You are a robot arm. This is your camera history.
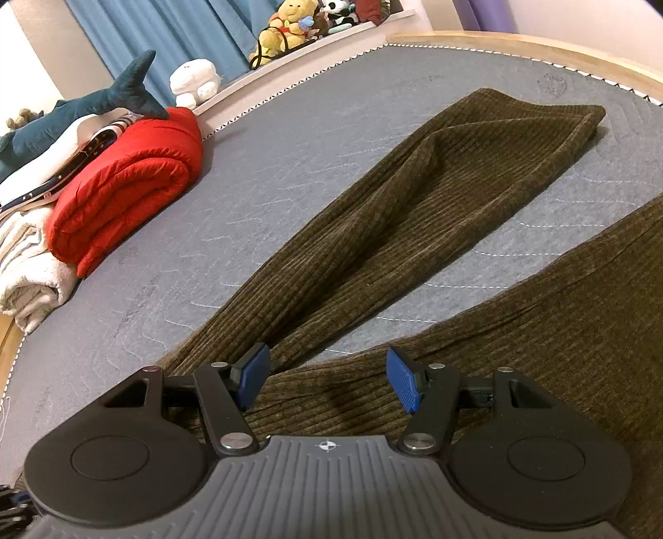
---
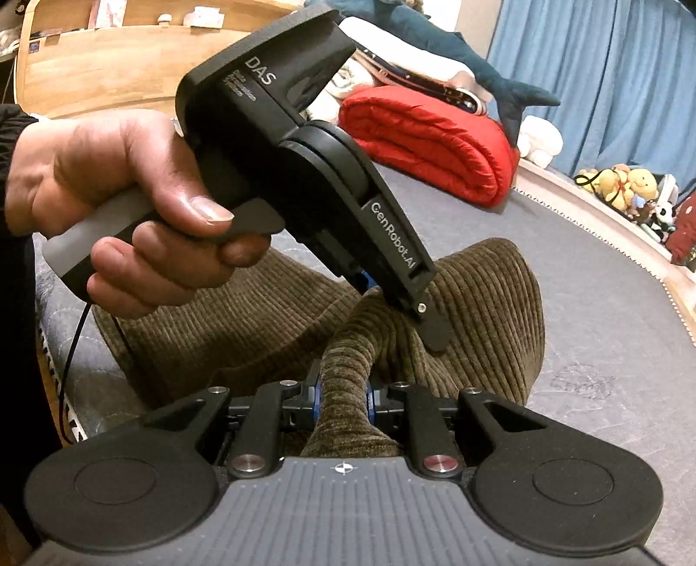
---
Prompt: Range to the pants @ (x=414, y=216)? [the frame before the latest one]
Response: 28.5 centimetres

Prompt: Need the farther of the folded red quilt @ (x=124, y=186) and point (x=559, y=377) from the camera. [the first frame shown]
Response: The folded red quilt @ (x=124, y=186)

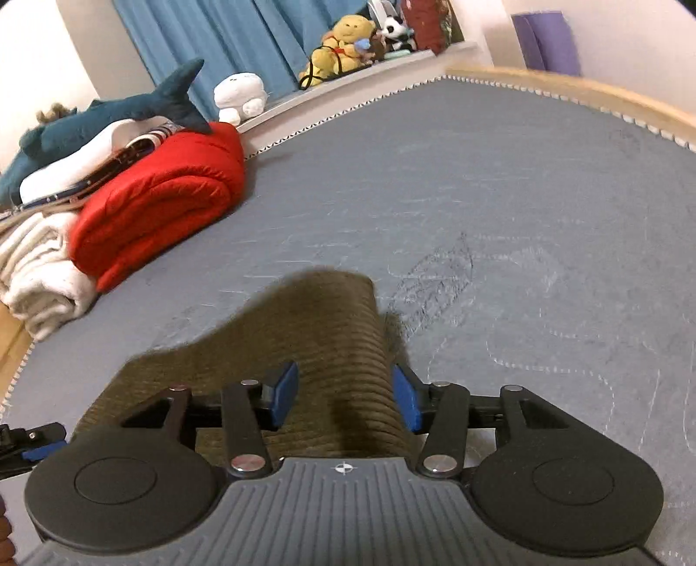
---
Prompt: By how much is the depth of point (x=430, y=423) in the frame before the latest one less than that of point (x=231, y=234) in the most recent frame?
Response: 60.0 centimetres

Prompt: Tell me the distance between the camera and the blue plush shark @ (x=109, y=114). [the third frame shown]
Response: 71.1 centimetres

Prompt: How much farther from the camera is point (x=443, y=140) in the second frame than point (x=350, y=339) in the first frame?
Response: 59.2 centimetres

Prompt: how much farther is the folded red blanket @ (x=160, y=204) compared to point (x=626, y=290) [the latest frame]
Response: 50.1 centimetres

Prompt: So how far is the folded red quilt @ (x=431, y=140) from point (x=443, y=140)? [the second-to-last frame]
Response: 4.1 centimetres

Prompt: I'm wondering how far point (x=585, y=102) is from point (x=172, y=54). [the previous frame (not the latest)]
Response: 215.1 centimetres

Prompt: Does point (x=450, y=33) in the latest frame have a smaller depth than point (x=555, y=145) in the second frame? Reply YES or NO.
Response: YES

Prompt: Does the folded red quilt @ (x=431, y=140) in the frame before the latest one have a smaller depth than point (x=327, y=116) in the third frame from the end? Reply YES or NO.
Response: NO

